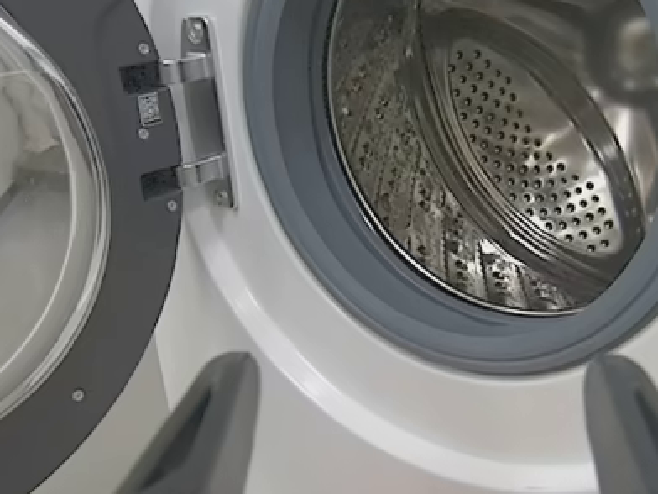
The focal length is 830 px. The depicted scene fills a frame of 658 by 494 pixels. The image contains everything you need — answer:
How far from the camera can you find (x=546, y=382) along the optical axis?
0.539 meters

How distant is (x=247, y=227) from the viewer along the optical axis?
0.669m

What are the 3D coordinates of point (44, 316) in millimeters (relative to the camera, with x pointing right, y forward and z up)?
(-195, 580, -49)

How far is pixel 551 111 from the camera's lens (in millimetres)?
878

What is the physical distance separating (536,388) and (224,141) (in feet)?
0.991

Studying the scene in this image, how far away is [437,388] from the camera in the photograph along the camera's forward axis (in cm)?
60.0

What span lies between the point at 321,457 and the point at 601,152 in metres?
0.436

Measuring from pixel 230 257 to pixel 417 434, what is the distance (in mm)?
210

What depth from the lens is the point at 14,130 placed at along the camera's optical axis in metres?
0.544

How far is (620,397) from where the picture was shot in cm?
9.2

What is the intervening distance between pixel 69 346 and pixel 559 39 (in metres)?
0.563

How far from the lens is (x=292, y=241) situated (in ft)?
2.108

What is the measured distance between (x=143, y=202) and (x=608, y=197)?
0.494 meters

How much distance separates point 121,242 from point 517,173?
486 mm

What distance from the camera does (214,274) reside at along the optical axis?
2.256 feet

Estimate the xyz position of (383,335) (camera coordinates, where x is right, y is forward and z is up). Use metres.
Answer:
(0.041, 0.617, -0.067)

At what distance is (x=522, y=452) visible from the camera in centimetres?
56.5

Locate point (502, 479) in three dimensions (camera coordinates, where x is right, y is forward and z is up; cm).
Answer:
(12.3, 56.9, -16.5)
